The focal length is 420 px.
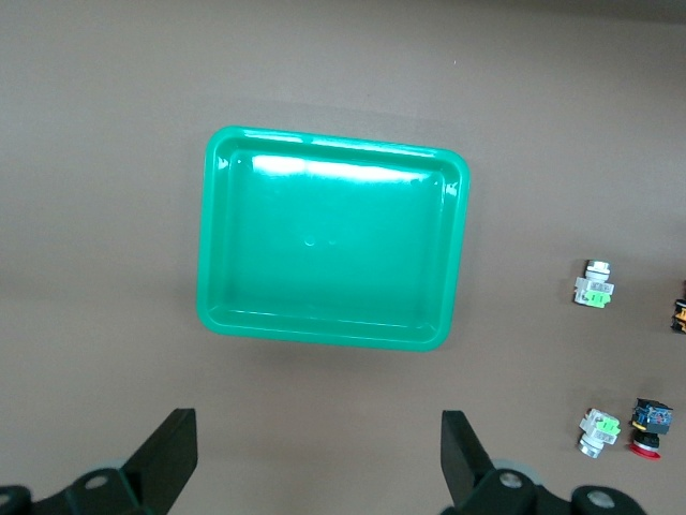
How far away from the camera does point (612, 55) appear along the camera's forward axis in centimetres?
54.1

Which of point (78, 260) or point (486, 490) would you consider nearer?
point (486, 490)

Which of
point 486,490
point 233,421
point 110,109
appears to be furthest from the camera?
point 233,421

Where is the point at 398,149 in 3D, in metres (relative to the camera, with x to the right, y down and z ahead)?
(0.065, -0.141, 0.521)

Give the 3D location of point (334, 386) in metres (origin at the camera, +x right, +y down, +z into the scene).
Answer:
(-0.016, 0.175, 0.583)

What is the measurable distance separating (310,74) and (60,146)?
332mm

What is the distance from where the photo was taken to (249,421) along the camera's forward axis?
0.584 m

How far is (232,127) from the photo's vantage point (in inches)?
19.97

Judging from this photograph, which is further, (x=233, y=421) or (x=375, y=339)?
(x=233, y=421)

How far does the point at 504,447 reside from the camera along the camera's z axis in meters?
0.607

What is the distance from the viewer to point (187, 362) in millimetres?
569

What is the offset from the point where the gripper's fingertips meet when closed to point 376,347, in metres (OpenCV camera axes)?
(0.050, 0.049, 0.383)

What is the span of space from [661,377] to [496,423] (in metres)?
0.253

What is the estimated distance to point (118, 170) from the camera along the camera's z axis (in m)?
0.533

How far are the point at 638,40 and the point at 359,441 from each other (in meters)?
0.660

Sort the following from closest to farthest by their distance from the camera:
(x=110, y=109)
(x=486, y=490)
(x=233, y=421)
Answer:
1. (x=486, y=490)
2. (x=110, y=109)
3. (x=233, y=421)

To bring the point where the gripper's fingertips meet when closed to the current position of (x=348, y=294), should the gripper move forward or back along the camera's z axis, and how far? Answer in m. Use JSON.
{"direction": "forward", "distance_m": 0.402}

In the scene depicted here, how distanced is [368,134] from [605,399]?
51.3cm

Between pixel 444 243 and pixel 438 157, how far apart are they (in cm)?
11.1

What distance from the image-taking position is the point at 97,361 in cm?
56.4

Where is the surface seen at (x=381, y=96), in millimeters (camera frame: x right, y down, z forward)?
(45, -215, 536)

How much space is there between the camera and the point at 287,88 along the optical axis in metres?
0.529

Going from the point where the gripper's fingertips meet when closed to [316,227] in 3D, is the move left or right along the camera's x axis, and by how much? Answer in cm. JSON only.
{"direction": "left", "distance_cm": 2.9}

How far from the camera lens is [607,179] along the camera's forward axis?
0.563 metres

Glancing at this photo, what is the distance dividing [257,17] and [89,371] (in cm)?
51.9

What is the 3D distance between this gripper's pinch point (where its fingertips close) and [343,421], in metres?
0.456
